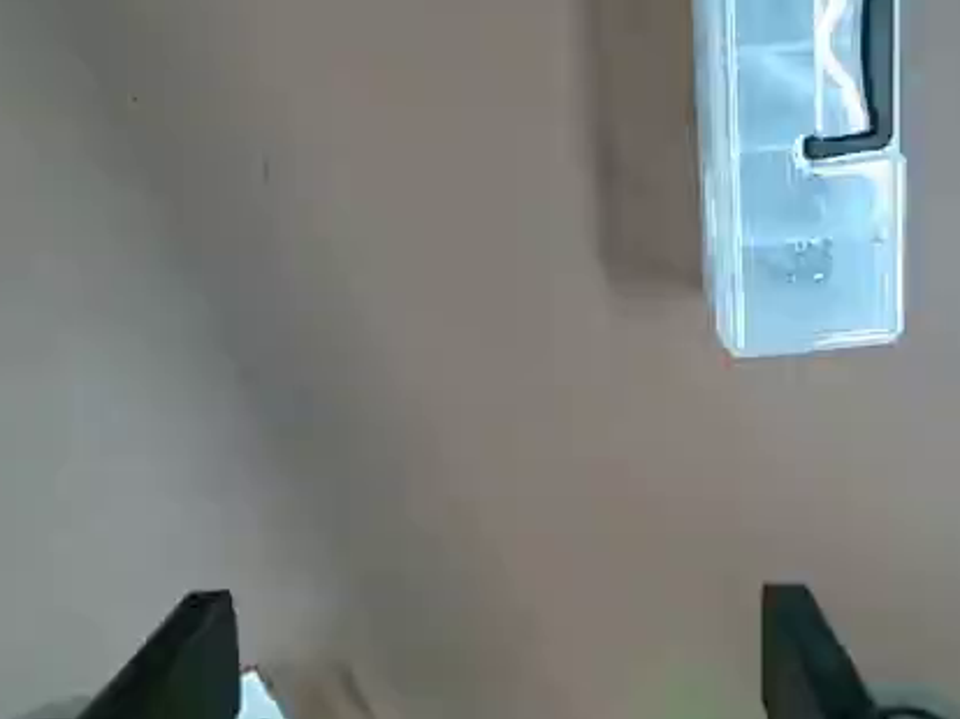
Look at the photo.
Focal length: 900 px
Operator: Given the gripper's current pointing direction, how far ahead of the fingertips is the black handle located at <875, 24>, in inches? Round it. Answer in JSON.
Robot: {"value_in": 14}
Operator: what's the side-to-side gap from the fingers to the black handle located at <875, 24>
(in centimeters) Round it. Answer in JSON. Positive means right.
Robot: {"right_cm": 18}
